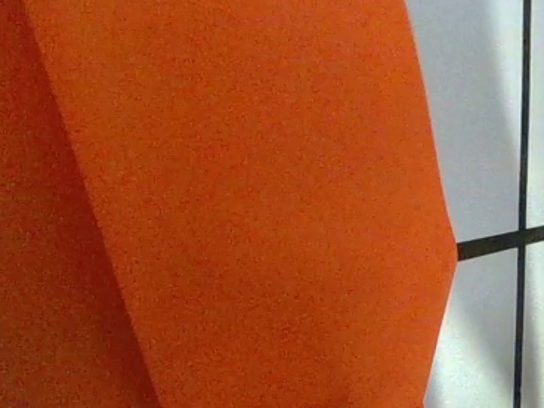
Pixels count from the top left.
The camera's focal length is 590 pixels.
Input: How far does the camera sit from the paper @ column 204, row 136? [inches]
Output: 2.9 inches
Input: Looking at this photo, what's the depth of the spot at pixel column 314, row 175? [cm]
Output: 8.4 centimetres
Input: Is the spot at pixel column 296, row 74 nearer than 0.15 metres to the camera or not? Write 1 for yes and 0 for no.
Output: 1
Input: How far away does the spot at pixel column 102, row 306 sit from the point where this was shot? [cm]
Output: 6.8 centimetres
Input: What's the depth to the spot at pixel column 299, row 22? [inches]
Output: 3.2 inches
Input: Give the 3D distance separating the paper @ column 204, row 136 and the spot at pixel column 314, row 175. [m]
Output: 0.018 metres
